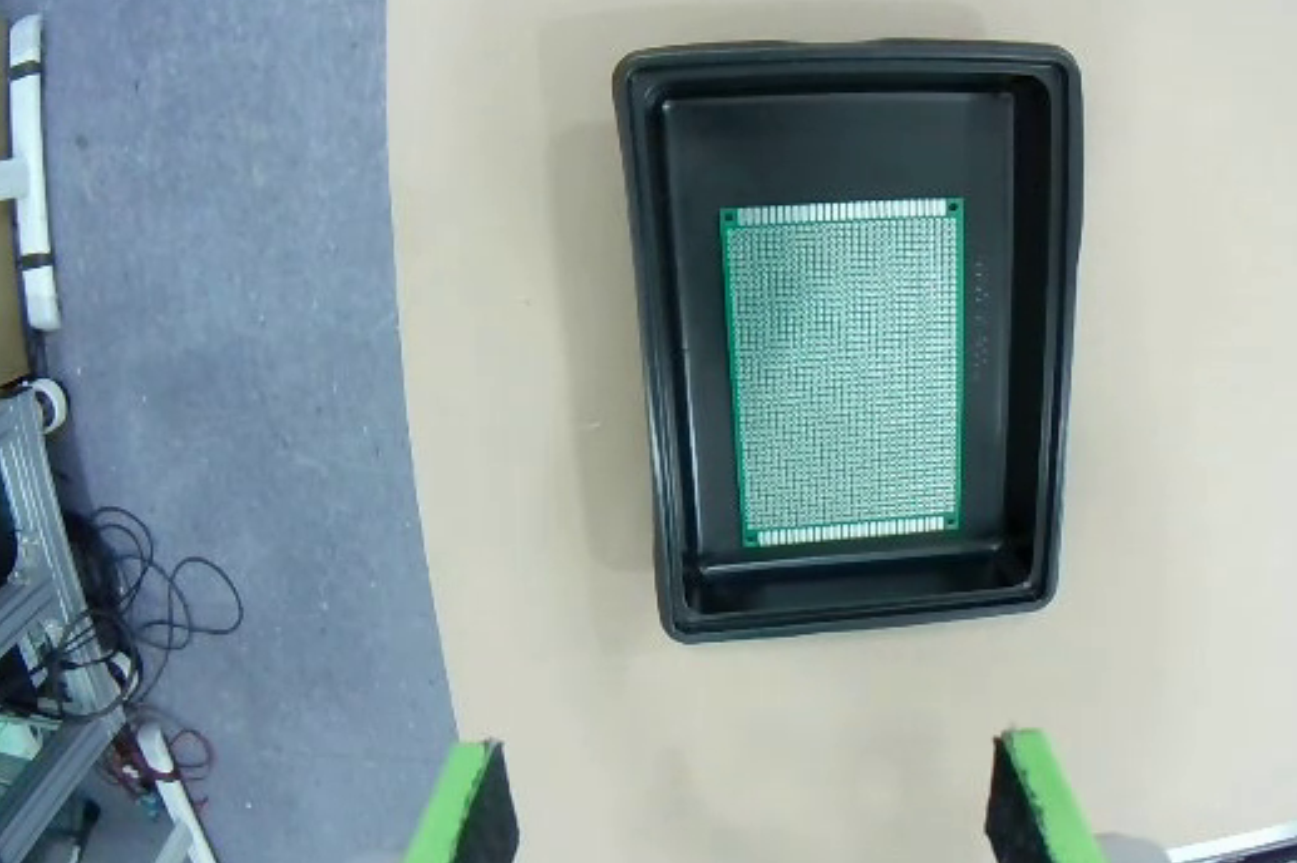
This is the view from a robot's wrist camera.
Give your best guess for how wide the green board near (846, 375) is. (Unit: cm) 7.9
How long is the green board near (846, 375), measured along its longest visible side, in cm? 11.8
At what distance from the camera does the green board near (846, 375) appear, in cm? 30.1
